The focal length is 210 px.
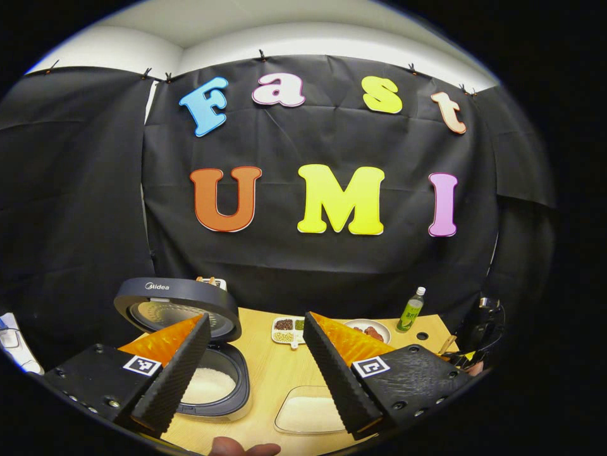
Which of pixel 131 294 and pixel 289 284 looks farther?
pixel 289 284

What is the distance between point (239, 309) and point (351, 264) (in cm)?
48.0

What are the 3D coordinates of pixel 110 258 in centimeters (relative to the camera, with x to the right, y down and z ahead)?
(-80.1, 15.0, 54.9)

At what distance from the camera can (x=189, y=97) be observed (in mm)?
651

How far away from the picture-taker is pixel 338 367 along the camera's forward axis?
74mm

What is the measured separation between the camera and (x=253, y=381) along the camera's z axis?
14.18 inches

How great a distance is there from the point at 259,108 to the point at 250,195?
1.396ft

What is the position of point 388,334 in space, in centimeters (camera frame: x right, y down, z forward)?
(30.5, 39.2, 54.5)

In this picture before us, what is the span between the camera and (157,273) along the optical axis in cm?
78.3

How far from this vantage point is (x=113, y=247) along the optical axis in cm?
56.6

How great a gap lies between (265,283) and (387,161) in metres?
0.744

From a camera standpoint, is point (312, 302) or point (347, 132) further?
point (312, 302)

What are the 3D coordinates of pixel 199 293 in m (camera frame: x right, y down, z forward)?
(-0.136, 0.101, 0.231)

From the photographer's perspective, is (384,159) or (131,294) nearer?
(131,294)

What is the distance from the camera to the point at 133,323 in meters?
0.235

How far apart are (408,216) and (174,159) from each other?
3.341 feet

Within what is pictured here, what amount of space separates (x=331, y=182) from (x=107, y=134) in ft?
3.263

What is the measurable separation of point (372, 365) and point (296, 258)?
72.5 centimetres

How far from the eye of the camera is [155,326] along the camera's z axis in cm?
27.4

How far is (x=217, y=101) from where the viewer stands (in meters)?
0.668

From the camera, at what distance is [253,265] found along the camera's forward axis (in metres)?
0.787
